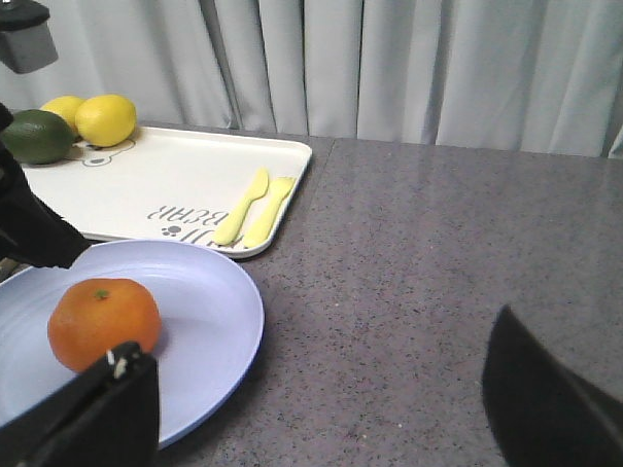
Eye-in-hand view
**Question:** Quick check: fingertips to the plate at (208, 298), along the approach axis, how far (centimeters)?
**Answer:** I'd say 28.5 centimeters.

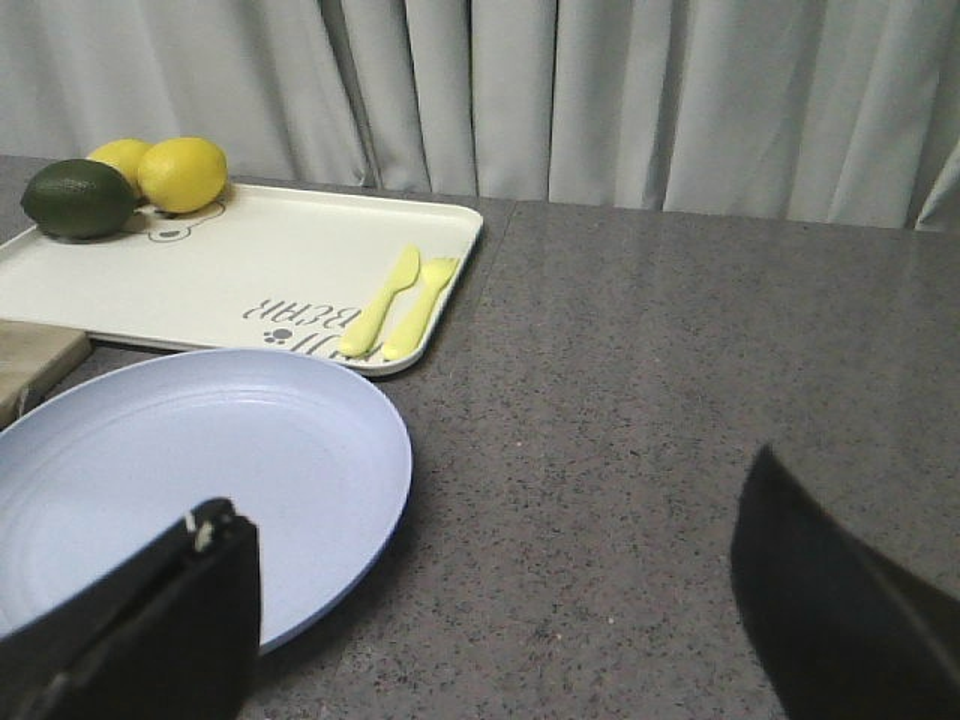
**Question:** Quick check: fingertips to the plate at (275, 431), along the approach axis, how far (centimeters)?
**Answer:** I'd say 29.3 centimeters.

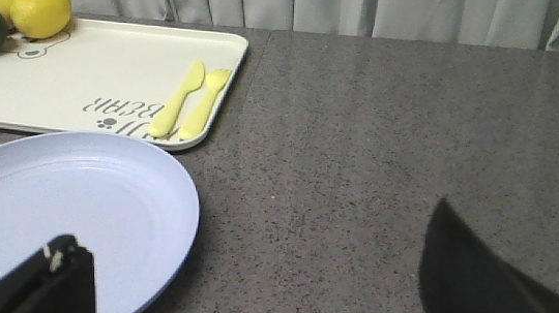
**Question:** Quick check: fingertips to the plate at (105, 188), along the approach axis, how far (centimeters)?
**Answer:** I'd say 29.3 centimeters.

